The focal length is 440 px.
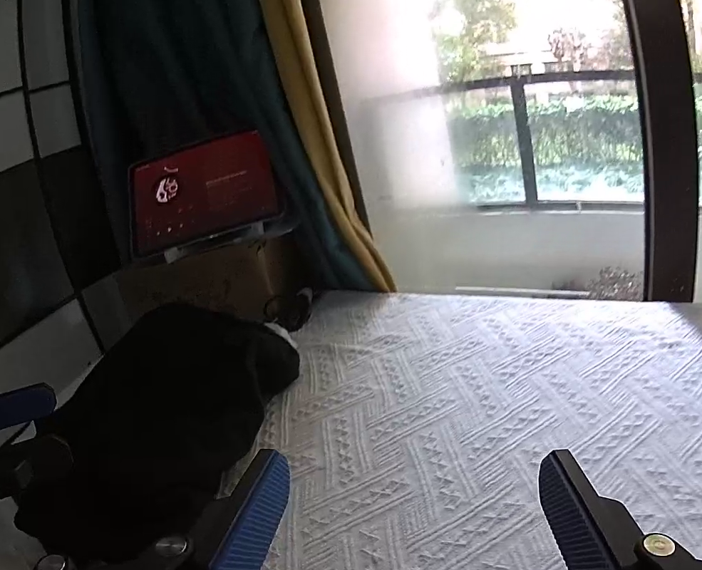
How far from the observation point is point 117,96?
651 mm

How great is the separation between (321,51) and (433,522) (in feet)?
1.885

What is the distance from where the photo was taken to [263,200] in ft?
2.060

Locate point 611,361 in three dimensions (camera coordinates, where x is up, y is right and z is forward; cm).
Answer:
(-6.9, 25.2, 36.8)

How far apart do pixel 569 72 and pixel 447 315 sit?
0.369 metres

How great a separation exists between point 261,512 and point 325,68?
590 mm

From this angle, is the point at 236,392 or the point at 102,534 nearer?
the point at 102,534

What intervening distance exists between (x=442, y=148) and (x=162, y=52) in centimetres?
50.0

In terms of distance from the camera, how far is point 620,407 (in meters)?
0.307

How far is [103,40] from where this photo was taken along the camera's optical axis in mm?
601

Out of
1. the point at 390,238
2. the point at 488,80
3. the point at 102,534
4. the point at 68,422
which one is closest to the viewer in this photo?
the point at 102,534

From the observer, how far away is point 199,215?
62.3cm

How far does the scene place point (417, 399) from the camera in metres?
0.403

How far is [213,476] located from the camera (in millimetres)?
324

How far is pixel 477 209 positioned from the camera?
62.3 cm

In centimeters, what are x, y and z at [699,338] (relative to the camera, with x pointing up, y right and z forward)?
(-4.4, 36.1, 35.1)

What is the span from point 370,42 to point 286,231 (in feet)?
0.965

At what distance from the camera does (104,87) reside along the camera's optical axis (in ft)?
2.028

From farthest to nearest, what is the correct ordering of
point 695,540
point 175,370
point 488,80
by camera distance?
point 488,80
point 175,370
point 695,540

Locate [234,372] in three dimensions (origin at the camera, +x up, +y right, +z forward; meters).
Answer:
(-0.079, -0.111, 0.399)

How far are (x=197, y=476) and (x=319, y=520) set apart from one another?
0.106 m

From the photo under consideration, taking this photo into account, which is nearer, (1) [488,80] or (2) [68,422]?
(2) [68,422]

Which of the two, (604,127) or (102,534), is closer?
(102,534)
